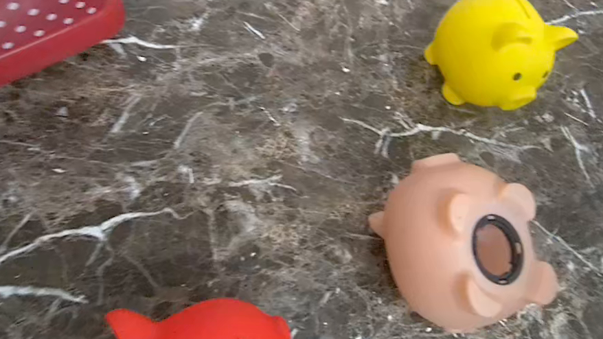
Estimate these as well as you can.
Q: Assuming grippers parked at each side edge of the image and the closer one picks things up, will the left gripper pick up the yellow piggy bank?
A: no
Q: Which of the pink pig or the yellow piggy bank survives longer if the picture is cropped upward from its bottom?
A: the yellow piggy bank
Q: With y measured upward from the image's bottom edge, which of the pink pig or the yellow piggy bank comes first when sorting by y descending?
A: the yellow piggy bank
